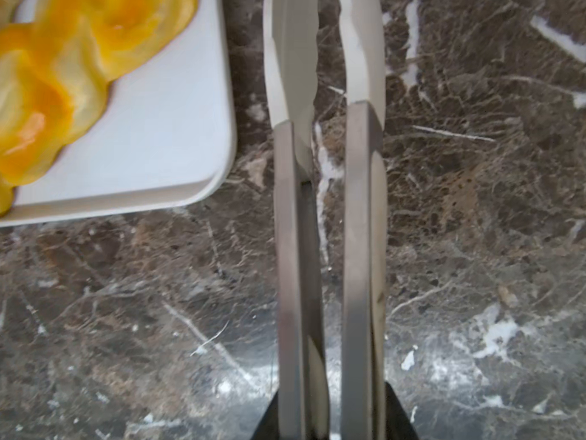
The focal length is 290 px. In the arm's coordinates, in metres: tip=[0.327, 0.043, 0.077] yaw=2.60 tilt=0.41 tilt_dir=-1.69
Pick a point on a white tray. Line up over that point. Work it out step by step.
White tray: pixel (152, 158)
Where the gripper would land: (352, 320)
Gap right in the image ≈ -0.116 m
Gap up in the image ≈ 0.084 m
Image right, in the arm's axes = (cos(yaw), sin(yaw)) = (cos(2.60), sin(2.60)) = (-0.857, 0.516)
Image up, in the arm's axes = (-sin(yaw), cos(yaw)) = (-0.516, -0.857)
Move = gap right * image right + gap up * image up = -0.116 * (-0.857, 0.516) + 0.084 * (-0.516, -0.857) = (0.056, -0.132) m
Goal = tip + move = (0.327, 0.043) + (0.056, -0.132) = (0.383, -0.089) m
Length of the move = sqrt(0.056^2 + (-0.132)^2) = 0.143 m
Already lined up (within 0.02 m)? 0.143 >= 0.02, so no
